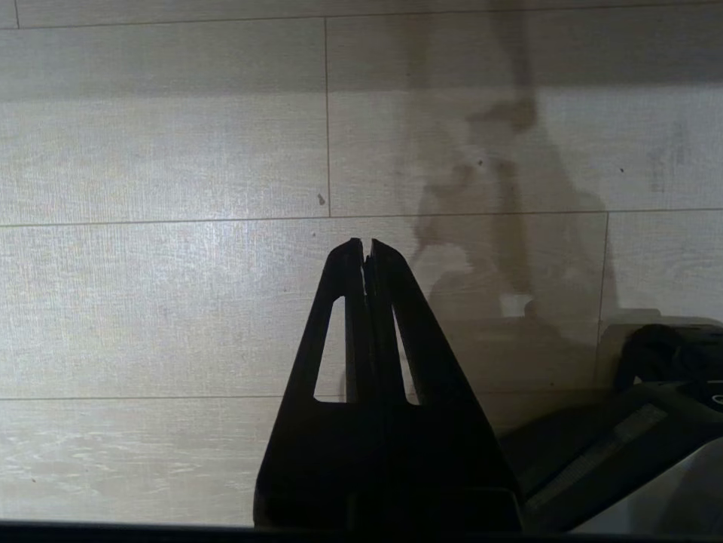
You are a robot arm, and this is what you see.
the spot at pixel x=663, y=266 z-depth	53.5 centimetres
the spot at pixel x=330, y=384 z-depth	52.9 centimetres
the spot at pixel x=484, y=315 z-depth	53.5 centimetres
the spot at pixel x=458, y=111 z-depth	49.5 centimetres
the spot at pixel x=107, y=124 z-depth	47.7 centimetres
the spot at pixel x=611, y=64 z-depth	49.5 centimetres
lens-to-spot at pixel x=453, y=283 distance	52.7 centimetres
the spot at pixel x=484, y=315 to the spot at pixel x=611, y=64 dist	27.5 centimetres
